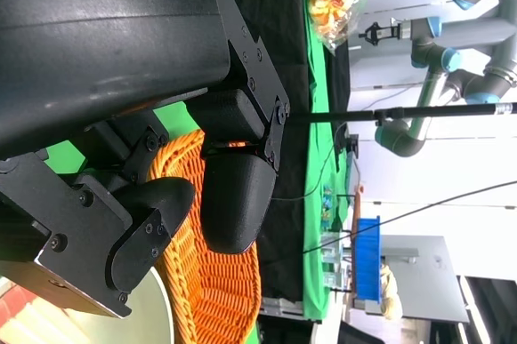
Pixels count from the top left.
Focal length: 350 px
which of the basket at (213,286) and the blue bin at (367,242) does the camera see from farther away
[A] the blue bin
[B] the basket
[A]
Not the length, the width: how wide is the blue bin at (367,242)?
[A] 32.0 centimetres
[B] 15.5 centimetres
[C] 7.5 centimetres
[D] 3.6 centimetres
[C]
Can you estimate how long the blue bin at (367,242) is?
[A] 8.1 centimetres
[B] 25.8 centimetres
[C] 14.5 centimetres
[B]
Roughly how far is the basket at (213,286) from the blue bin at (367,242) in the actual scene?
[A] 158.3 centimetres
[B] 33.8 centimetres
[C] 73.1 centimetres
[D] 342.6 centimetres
[C]
